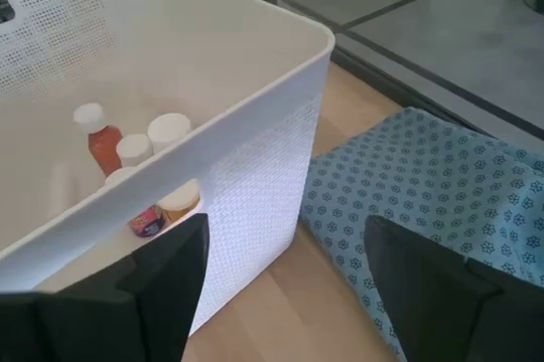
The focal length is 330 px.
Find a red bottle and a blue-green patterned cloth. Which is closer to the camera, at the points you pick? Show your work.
Red bottle: at (104, 135), depth: about 34.8 cm
Blue-green patterned cloth: at (487, 197), depth: about 28.4 cm
Comparison: 28.4 < 34.8
Answer: blue-green patterned cloth
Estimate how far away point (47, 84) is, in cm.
40.7
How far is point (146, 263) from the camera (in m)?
0.071
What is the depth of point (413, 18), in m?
2.268
